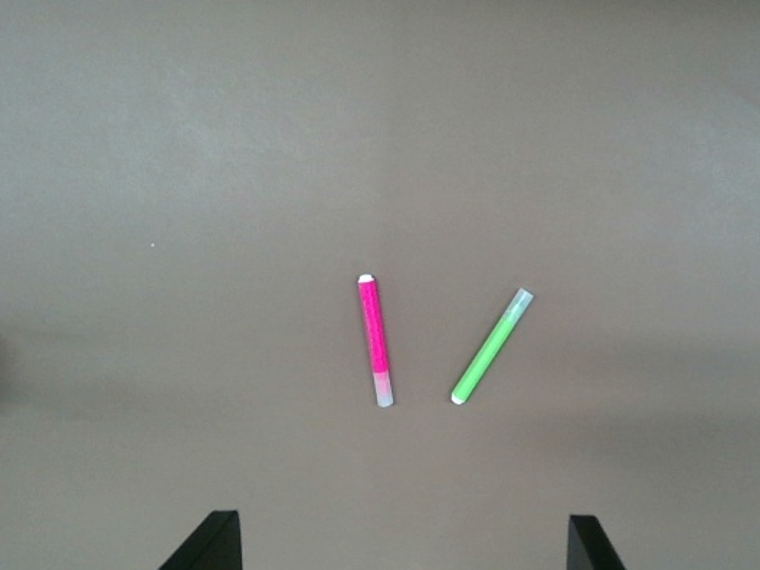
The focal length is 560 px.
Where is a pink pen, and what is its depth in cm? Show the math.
Position in the image: (364, 284)
Edge pixels: (366, 274), (385, 406)
Size in the image = √((385 - 366)² + (406 - 274)²) = 133 px
Physical size ≈ 13.5 cm
Distance = focal length · physical size / size in the image = 560 · 13.5 / 133 = 56.8 cm
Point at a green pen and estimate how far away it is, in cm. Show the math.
Position in the image: (518, 305)
Edge pixels: (454, 403), (527, 291)
Size in the image = √((527 - 454)² + (403 - 291)²) = 134 px
Physical size ≈ 13.4 cm
Distance = focal length · physical size / size in the image = 560 · 13.4 / 134 = 56.0 cm
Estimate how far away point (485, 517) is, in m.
0.597
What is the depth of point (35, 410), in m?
0.575
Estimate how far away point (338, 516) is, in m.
0.597
